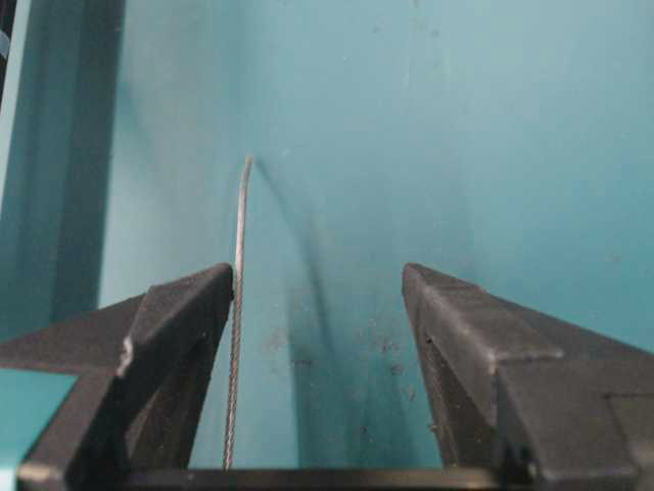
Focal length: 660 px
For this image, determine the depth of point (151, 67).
Approx. 22.4 centimetres
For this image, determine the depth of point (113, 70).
Approx. 22.4 centimetres
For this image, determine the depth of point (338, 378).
Approx. 19.0 centimetres
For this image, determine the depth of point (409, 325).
Approx. 19.4 centimetres
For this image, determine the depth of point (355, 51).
Approx. 22.4 centimetres
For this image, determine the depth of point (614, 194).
Approx. 20.4 centimetres
